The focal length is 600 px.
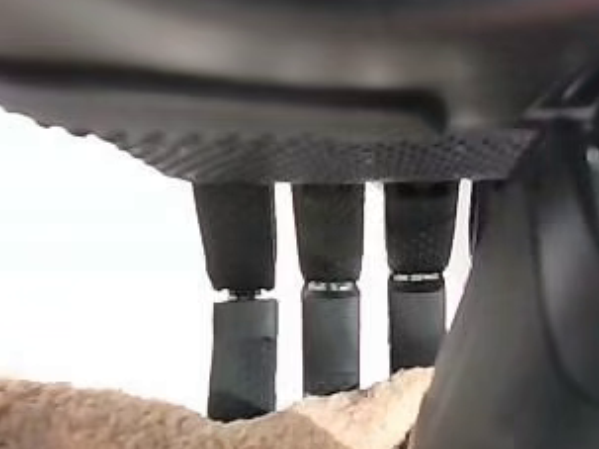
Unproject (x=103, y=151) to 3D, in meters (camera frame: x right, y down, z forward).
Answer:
(-0.062, -0.022, 0.207)

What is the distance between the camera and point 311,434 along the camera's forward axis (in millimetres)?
91

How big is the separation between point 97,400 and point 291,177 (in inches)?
1.94

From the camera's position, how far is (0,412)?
100mm

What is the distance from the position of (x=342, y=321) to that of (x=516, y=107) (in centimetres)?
9.1

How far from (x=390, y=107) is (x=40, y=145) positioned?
0.495 ft

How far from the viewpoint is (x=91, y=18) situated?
0.183ft

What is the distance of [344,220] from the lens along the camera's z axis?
0.133 m

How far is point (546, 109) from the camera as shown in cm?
5.7

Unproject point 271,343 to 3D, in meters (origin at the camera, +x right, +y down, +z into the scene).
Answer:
(-0.006, 0.026, 0.132)

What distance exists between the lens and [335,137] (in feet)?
0.227

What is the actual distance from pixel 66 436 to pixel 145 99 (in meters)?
0.061

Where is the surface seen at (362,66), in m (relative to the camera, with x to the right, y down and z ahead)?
(0.006, -0.014, 0.056)

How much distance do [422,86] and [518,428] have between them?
1.34 inches

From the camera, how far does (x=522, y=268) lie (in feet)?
0.177

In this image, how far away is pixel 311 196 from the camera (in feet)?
0.411

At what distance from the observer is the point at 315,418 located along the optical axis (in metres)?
0.093

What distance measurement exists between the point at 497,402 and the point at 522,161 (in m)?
0.024
